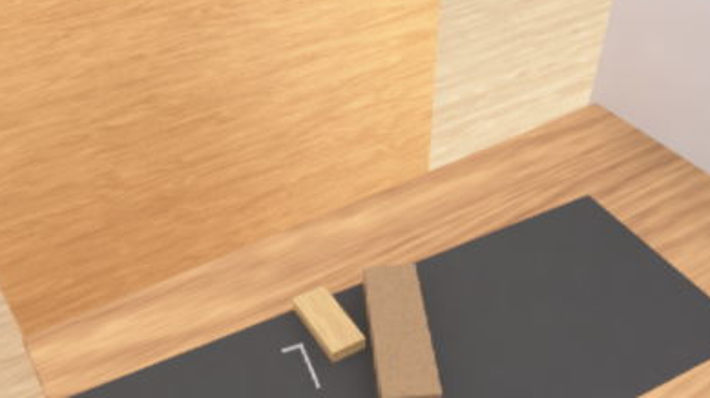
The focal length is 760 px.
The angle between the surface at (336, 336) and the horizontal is 1°.
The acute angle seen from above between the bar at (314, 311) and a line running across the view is 60°.
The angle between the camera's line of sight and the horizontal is 39°.
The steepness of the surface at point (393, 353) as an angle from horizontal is 0°.
